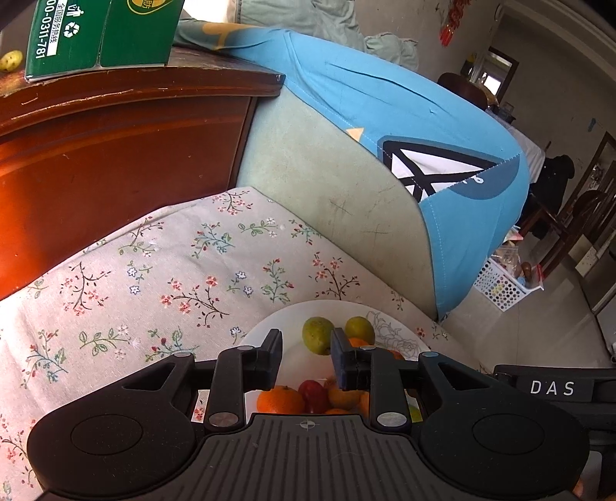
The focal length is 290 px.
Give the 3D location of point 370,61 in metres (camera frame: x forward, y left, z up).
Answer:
(0.236, -0.064, 0.210)

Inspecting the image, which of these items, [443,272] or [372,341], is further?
[443,272]

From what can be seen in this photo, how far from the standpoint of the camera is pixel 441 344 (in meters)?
0.281

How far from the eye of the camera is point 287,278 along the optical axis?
0.283 m

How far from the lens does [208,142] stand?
284 millimetres

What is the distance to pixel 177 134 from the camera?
0.242 metres

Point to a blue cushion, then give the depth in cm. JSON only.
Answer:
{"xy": [404, 127], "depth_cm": 24.0}

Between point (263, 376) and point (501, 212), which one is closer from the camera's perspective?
point (263, 376)

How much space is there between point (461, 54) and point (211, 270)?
9.014ft

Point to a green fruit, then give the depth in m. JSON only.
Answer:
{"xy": [317, 335], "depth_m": 0.221}

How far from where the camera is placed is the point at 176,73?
0.582 ft

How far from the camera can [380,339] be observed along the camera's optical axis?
0.835 feet

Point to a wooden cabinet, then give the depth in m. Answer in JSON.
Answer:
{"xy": [116, 154], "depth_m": 0.198}

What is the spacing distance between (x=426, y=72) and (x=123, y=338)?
197.3 centimetres

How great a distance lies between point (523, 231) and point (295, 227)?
186.5cm

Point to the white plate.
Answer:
(266, 332)

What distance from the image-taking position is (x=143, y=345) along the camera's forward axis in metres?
0.188

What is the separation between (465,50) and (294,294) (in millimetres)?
2841

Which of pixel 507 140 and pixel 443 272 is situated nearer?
pixel 507 140

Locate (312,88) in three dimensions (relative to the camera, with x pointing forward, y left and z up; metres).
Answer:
(0.268, -0.004, 0.192)

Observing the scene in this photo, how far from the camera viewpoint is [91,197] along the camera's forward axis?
0.661 ft
